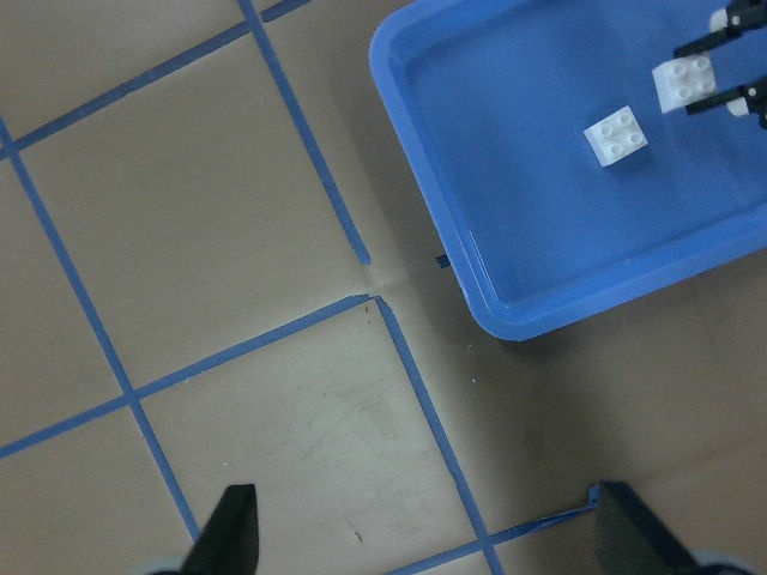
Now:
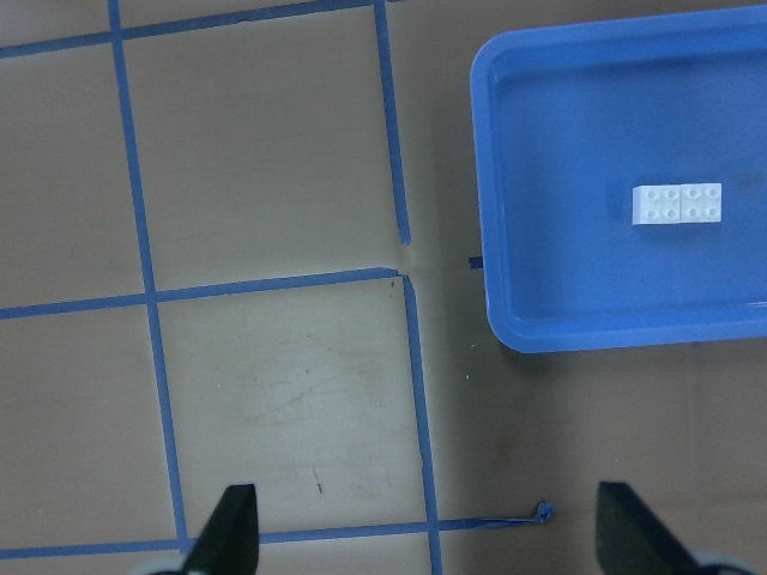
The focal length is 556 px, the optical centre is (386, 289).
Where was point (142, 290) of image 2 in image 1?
[119, 392]
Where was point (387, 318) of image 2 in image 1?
[372, 345]
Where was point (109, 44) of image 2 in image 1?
[7, 160]
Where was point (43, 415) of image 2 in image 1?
[67, 543]
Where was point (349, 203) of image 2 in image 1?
[295, 240]
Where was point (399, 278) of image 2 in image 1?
[372, 301]
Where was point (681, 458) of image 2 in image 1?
[724, 397]
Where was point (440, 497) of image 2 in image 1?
[485, 511]
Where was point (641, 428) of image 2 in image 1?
[672, 378]
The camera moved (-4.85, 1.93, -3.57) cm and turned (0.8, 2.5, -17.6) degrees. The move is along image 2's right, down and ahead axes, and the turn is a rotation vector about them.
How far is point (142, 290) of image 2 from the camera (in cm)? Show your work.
Match in image 1: (119, 392)
Lens distortion: small
Without the rotation = (119, 392) rotated by (-0.8, -2.5, 17.6) degrees = (68, 311)
Shift in x = 68 - 142 = -74 px
Pixels from centre = 68 - 386 = -318 px
Depth = (focal length * move right - pixels from centre * move ahead) / shift = (556 * (-4.85) - (-318) * (-3.57)) / (-74) = (-2696.6 - 1135.26) / (-74) = -3831.86 / (-74) = 51.8 cm
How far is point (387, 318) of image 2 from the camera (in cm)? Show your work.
Match in image 1: (372, 345)
Lens distortion: small
Without the rotation = (372, 345) rotated by (-0.8, -2.5, 17.6) degrees = (330, 342)
Shift in x = 330 - 387 = -57 px
Pixels from centre = 330 - 386 = -56 px
Depth = (focal length * move right - pixels from centre * move ahead) / shift = (556 * (-4.85) - (-56) * (-3.57)) / (-57) = (-2696.6 - 199.92) / (-57) = -2896.52 / (-57) = 50.8 cm
